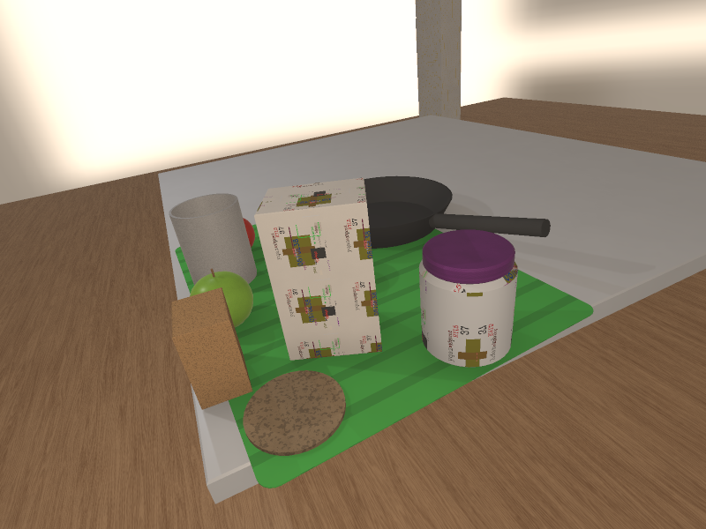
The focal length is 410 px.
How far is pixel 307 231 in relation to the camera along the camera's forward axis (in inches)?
14.10

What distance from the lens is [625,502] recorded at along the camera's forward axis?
0.956 meters

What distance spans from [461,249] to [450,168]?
0.619 meters

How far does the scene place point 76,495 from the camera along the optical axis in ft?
3.728

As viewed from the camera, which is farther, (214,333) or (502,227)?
(502,227)

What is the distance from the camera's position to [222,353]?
0.367 metres

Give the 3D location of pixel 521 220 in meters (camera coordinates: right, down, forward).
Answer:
(0.205, -0.053, 0.500)

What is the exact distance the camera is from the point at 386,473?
3.566 ft

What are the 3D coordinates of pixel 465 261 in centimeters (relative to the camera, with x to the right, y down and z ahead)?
(9.6, -0.3, 35.1)

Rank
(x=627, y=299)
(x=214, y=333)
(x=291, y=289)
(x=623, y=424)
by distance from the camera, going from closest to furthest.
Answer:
(x=214, y=333)
(x=291, y=289)
(x=627, y=299)
(x=623, y=424)

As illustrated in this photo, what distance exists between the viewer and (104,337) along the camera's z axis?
179.5 centimetres

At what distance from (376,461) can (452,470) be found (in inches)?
7.94

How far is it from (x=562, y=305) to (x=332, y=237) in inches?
10.98

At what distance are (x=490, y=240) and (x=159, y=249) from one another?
257.3cm

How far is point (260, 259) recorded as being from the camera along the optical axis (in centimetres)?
64.5

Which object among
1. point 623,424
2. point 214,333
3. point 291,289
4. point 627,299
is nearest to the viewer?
point 214,333

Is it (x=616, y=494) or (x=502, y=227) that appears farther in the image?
(x=616, y=494)

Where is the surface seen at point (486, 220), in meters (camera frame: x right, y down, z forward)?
(0.174, -0.057, 0.535)

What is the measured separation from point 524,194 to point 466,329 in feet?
1.592

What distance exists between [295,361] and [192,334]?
0.388 ft

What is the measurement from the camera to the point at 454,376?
0.385m

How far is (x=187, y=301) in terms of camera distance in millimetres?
390
